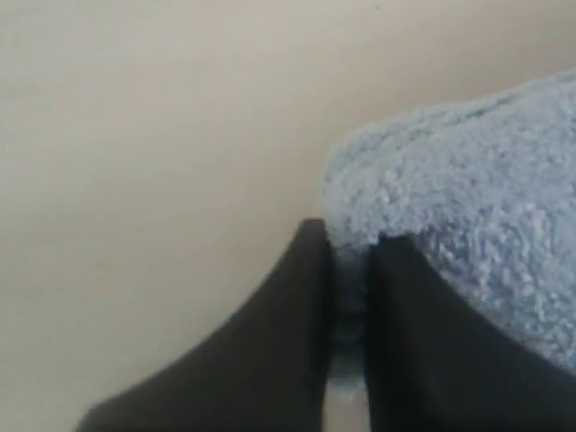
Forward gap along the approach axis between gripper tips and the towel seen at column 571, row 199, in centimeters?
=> 2.3
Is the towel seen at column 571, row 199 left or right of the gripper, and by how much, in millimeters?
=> right: 50
